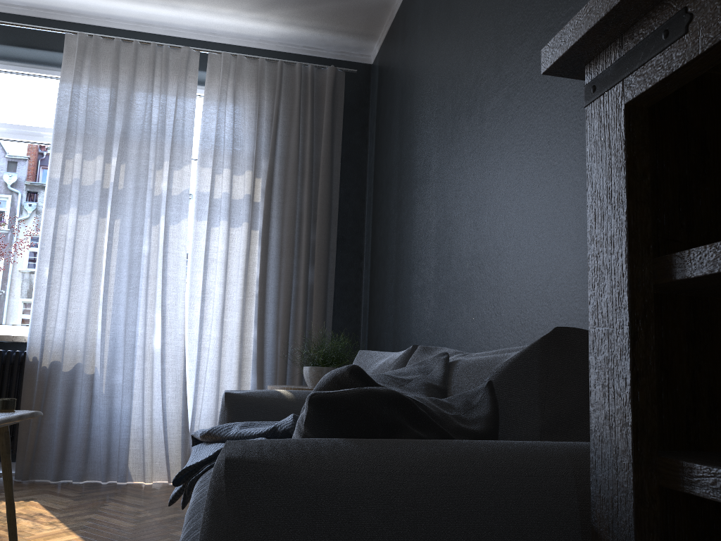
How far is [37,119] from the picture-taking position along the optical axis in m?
4.27

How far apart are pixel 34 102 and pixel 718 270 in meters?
4.63

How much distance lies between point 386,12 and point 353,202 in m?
1.26

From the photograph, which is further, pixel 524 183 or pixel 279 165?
pixel 279 165

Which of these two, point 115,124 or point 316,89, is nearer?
point 115,124

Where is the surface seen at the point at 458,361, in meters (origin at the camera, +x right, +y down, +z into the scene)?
(0.25, 0.20, 1.58)

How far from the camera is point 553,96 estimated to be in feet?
6.04

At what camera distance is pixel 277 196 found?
414 cm

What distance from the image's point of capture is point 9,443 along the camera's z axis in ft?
5.85

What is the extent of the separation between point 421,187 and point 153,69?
82.1 inches

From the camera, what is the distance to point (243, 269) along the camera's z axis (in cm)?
404

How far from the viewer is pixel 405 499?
0.79m

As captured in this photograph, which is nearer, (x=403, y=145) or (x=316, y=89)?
(x=403, y=145)

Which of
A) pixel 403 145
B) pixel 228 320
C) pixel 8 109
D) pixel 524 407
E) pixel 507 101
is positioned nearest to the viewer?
pixel 524 407

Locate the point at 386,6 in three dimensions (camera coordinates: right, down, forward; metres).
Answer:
(0.16, -1.74, 3.96)

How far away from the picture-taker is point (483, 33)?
2.44 meters

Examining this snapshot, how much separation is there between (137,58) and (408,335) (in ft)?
8.43

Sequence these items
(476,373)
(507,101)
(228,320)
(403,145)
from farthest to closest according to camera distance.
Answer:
1. (228,320)
2. (403,145)
3. (507,101)
4. (476,373)

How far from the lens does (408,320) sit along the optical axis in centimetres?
320

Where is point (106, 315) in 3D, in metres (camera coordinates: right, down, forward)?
(-1.53, 0.21, 3.77)

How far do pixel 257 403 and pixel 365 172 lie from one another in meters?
2.21

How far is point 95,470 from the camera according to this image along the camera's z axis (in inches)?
145

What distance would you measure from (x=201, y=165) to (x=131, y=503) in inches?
82.2
